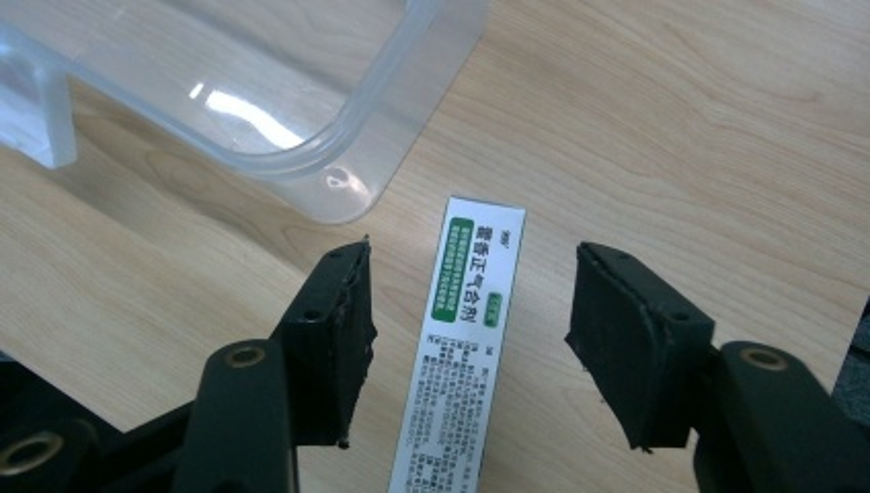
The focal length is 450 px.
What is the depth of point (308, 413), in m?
0.07
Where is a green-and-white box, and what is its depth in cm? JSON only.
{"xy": [440, 450], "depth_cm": 14.1}
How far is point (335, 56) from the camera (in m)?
0.27
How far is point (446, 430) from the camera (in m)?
0.14
